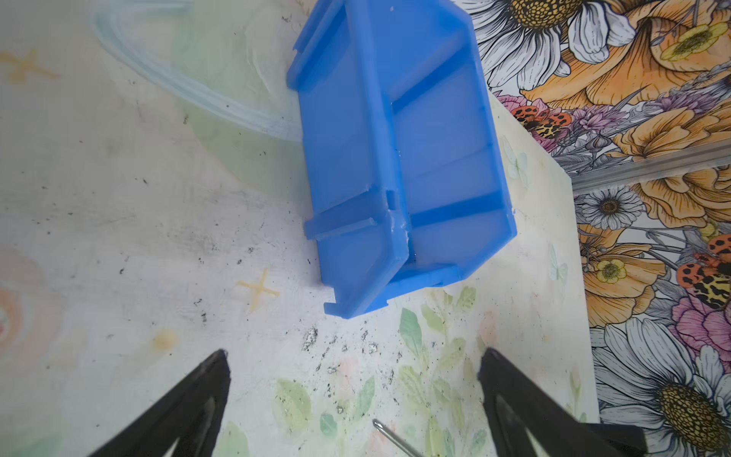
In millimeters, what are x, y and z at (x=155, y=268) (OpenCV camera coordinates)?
(-132, 29, 168)

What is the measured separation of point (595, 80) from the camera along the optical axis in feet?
1.577

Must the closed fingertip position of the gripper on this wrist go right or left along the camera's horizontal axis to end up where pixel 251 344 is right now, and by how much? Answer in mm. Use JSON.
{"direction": "left", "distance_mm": 79}

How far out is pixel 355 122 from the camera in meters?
0.168

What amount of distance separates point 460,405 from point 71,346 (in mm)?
362

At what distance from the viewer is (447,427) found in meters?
0.294

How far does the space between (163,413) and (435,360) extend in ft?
0.968

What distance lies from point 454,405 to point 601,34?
56.9cm

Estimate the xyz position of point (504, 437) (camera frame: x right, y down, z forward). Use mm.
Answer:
(47, 65, 82)

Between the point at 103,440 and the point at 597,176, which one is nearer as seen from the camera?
the point at 103,440

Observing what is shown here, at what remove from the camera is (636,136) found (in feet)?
1.915

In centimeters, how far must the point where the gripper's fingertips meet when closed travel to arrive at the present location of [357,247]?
8.8

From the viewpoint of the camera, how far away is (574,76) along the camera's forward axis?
479 millimetres

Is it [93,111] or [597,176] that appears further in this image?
[597,176]

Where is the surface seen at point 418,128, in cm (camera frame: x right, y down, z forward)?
(7.2, -9.9, 29.7)

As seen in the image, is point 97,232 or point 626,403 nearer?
point 97,232

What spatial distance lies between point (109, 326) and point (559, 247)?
751 mm

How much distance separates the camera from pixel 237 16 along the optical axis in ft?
0.758

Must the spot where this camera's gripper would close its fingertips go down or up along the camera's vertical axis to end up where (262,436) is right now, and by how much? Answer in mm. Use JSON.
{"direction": "down", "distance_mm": 96}

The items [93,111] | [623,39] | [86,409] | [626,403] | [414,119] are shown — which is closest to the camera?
[86,409]

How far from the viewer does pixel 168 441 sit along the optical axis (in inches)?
2.54

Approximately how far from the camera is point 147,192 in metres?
0.172

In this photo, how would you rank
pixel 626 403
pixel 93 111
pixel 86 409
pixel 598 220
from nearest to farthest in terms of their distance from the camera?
pixel 86 409, pixel 93 111, pixel 626 403, pixel 598 220

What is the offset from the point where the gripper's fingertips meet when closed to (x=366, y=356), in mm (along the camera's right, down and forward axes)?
(10, 72, 154)

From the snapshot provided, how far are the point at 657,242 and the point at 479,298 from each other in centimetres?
59.4

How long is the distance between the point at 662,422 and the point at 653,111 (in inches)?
23.56

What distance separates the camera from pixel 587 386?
0.545 m
